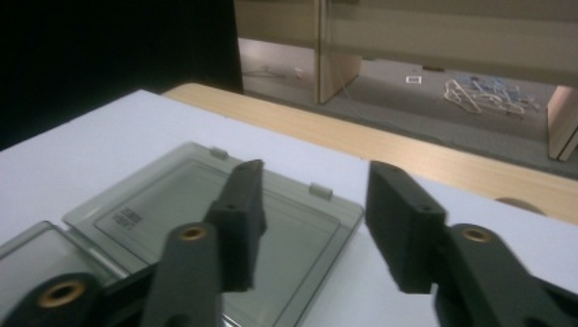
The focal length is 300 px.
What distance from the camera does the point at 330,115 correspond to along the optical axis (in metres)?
1.746

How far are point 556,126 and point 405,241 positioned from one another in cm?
183.6

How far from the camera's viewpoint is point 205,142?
363mm

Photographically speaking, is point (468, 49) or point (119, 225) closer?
point (119, 225)

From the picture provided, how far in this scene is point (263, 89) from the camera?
1974 millimetres

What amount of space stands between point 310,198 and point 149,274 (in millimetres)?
221

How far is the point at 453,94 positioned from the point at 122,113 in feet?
6.290

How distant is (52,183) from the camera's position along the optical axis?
315 millimetres

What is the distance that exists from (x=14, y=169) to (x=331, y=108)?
162.0 centimetres

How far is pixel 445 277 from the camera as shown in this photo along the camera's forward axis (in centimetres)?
6.6

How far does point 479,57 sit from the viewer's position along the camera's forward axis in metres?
1.242

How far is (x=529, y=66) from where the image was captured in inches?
46.36

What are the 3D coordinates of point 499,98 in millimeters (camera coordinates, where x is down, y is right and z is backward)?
(-387, 1265, -1761)

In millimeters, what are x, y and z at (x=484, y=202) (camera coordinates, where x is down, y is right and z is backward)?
(35, 177, -265)

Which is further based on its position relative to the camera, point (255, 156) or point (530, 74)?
point (530, 74)

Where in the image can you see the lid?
[205, 205]

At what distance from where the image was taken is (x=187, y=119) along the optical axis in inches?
16.12

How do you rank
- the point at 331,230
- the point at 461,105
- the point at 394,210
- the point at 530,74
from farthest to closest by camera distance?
the point at 461,105, the point at 530,74, the point at 331,230, the point at 394,210
